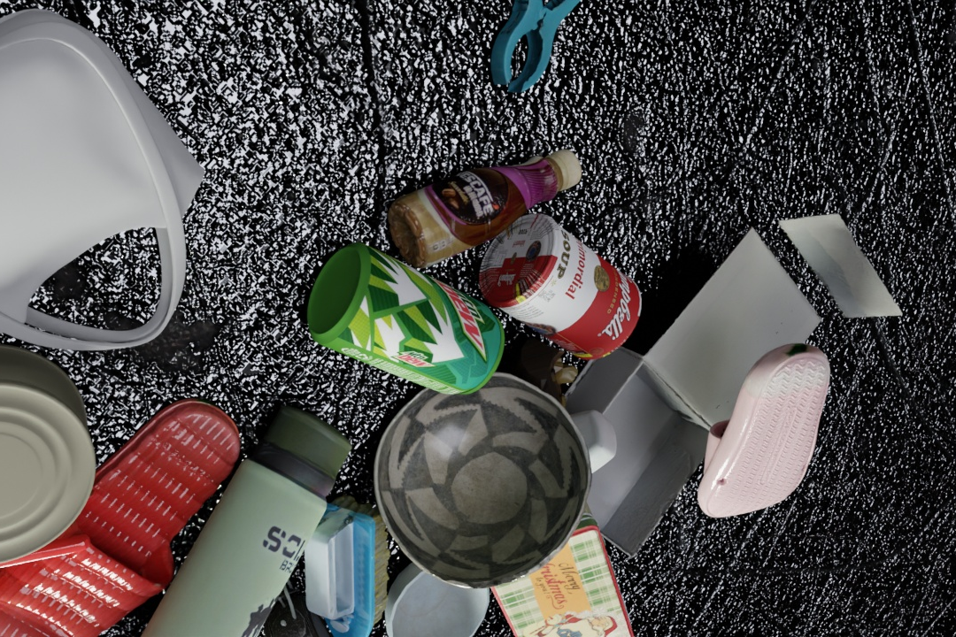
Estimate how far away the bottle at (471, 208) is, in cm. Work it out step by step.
Edge pixels: (392, 241), (580, 162)
True size parallel to the image plane ≈ 16.6 cm
Apparent size = √((580 − 392)² + (241 − 162)²) = 204 px
Focal length ≈ 810 px
Depth = focal length × true size ÷ apparent size = 810 × 16.6 ÷ 204 = 65.9 cm
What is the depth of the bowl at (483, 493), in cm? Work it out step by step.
Edge pixels: (373, 478), (590, 477)
True size parallel to the image plane ≈ 18.6 cm
Apparent size = √((590 − 373)² + (478 − 477)²) = 217 px
Depth = focal length × true size ÷ apparent size = 810 × 18.6 ÷ 217 = 69.4 cm
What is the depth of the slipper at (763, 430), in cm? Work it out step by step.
Edge pixels: (784, 345), (744, 514)
True size parallel to the image plane ≈ 16.0 cm
Apparent size = √((784 − 744)² + (514 − 345)²) = 174 px
Depth = focal length × true size ÷ apparent size = 810 × 16.0 ÷ 174 = 74.5 cm
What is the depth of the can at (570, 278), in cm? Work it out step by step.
Edge pixels: (493, 240), (625, 342)
True size parallel to the image plane ≈ 14.4 cm
Apparent size = √((625 − 493)² + (342 − 240)²) = 167 px
Depth = focal length × true size ÷ apparent size = 810 × 14.4 ÷ 167 = 69.8 cm
